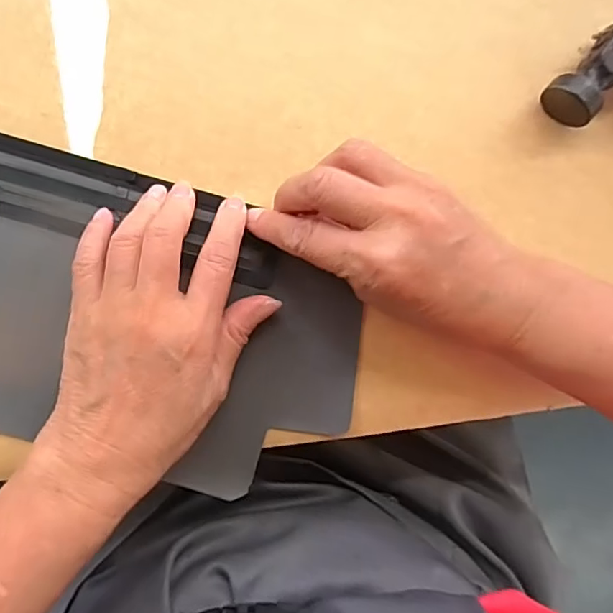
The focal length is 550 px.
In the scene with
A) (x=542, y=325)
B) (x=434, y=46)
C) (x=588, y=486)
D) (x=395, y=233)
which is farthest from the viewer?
(x=588, y=486)

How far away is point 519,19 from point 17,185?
0.299 meters

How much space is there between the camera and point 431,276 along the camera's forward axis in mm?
258

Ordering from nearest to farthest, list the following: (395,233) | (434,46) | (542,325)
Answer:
(395,233) < (542,325) < (434,46)

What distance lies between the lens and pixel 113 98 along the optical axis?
295 mm

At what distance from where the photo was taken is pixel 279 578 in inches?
12.55

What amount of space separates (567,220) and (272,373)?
0.188 metres

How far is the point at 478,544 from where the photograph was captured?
42.4cm

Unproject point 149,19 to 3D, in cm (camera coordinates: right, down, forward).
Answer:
(-8.9, -16.4, 29.4)

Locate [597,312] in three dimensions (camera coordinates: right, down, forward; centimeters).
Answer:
(13.3, 0.1, 28.0)

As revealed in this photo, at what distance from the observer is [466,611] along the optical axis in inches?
10.22

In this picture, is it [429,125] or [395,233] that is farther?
[429,125]

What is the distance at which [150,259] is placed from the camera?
259mm

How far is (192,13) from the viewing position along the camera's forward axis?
29.7cm

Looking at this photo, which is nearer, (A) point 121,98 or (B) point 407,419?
(A) point 121,98

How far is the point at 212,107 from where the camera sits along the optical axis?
0.995 ft

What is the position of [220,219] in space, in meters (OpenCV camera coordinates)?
(-0.047, -0.048, 0.294)

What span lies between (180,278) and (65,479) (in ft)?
0.358

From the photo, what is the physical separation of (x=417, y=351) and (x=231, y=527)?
0.507 ft

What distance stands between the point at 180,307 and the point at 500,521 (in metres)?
0.301

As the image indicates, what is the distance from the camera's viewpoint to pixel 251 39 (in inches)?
11.94

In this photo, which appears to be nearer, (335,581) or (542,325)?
(542,325)
